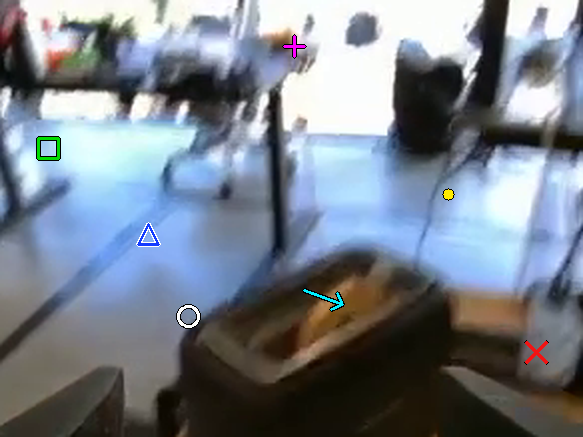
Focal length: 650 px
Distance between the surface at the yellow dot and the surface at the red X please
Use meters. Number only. 2.38
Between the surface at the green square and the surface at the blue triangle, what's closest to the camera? surface at the blue triangle
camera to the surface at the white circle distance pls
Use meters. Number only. 2.25
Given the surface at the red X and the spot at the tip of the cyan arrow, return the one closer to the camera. spot at the tip of the cyan arrow
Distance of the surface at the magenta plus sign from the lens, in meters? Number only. 2.31
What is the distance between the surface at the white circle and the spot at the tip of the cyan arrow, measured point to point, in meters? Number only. 1.78
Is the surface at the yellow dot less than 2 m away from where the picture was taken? No
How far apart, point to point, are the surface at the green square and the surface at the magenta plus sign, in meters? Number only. 2.07
